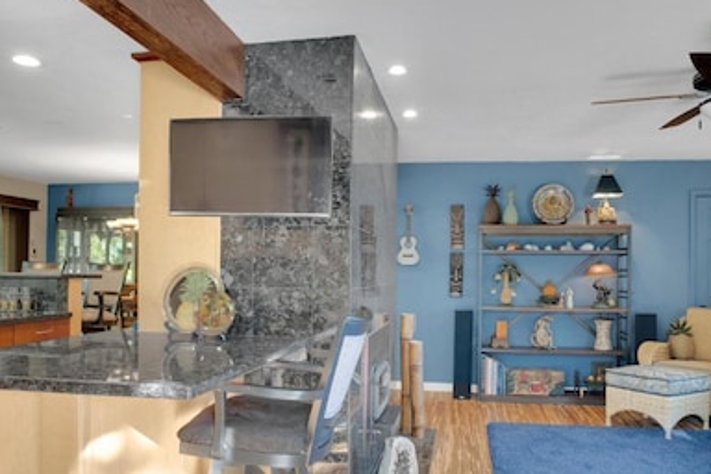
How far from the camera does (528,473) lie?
3605 mm

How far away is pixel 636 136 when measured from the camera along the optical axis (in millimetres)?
5049

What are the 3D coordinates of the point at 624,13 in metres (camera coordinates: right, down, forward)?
(1.19, -0.98, 2.71)

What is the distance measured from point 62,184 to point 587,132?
6719 millimetres

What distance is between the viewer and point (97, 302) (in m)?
7.73

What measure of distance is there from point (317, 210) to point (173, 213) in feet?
2.45

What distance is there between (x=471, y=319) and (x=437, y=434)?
1677mm

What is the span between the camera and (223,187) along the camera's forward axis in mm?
2954

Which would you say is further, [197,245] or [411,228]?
[411,228]

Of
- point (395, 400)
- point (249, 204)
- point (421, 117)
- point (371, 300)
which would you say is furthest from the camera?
point (395, 400)

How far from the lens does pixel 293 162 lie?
290 centimetres

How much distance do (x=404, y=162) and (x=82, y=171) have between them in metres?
3.80

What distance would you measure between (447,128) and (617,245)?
250 centimetres

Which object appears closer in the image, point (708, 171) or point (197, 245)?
point (197, 245)

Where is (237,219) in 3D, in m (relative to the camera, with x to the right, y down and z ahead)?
(-0.60, -0.09, 3.08)

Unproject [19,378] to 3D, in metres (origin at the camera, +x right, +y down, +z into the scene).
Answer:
(-0.85, 0.36, 1.49)

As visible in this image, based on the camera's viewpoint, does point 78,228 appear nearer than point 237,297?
No

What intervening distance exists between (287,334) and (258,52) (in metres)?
1.42

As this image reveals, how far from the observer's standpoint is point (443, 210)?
20.7 feet

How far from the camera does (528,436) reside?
446cm

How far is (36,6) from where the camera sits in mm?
2678

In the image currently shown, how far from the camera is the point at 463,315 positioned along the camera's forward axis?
234 inches

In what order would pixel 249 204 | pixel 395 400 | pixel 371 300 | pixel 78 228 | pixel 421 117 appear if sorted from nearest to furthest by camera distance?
pixel 249 204, pixel 371 300, pixel 421 117, pixel 395 400, pixel 78 228
